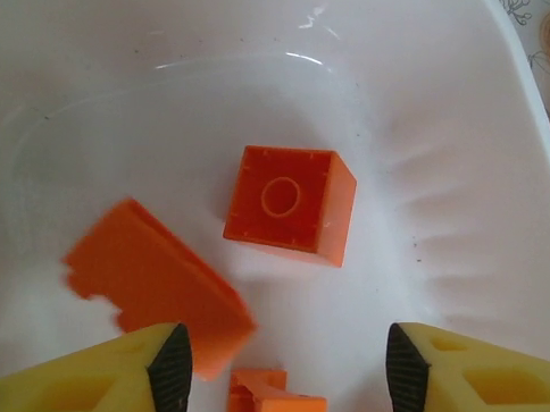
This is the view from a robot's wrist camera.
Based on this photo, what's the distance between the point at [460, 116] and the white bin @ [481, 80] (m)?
approx 0.015 m
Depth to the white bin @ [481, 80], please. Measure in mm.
Looks like 143 mm.
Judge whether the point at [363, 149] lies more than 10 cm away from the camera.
yep
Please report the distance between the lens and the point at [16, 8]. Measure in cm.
The point at [16, 8] sits about 10.6 cm away.
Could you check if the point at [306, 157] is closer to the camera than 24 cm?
yep
